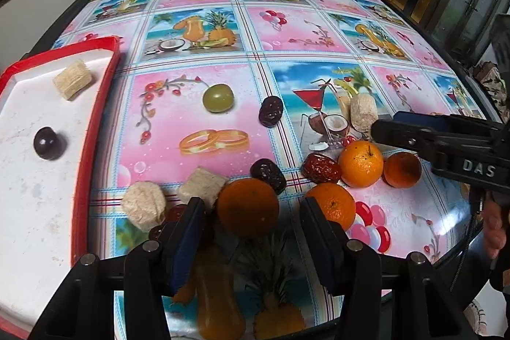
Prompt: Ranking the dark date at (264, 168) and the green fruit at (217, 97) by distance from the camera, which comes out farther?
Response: green fruit

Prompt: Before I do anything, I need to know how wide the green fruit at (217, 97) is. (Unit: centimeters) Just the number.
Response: 2.6

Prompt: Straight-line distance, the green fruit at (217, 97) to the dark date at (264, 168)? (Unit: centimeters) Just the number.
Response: 7.1

